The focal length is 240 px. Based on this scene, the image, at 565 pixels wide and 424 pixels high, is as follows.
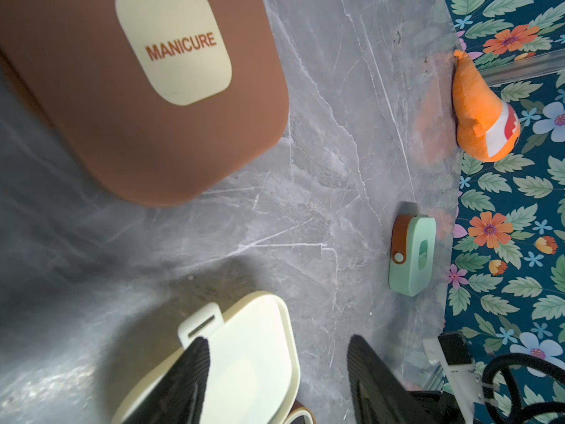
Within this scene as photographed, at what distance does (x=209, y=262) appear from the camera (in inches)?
5.57

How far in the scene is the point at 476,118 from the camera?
46.3 centimetres

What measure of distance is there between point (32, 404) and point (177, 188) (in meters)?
0.10

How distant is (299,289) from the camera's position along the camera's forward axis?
0.20m

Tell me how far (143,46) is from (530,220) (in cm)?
81.1

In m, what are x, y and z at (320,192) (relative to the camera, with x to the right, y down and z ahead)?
(0.034, -0.016, 0.211)

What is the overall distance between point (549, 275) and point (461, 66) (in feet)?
1.60

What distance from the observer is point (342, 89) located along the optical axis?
22.1cm

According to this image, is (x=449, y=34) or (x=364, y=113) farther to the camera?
(x=449, y=34)

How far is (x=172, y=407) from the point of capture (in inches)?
2.46

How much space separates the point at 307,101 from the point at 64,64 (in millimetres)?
150

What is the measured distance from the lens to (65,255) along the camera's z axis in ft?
0.32

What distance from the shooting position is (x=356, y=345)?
0.09 m

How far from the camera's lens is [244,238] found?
0.518ft

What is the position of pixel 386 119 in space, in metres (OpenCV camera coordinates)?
(0.129, -0.107, 0.291)

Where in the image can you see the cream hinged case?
[245,366]

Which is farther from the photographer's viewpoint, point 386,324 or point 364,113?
point 386,324

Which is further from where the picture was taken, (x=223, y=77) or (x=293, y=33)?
(x=293, y=33)
